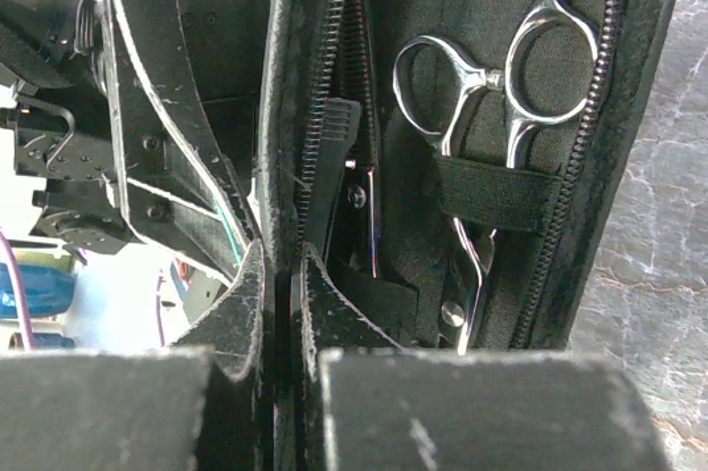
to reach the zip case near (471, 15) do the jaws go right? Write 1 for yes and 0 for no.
1
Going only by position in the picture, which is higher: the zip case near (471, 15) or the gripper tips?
the zip case near (471, 15)
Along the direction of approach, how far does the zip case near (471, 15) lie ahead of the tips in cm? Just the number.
6.6
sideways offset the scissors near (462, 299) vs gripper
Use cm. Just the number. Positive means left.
-5.9
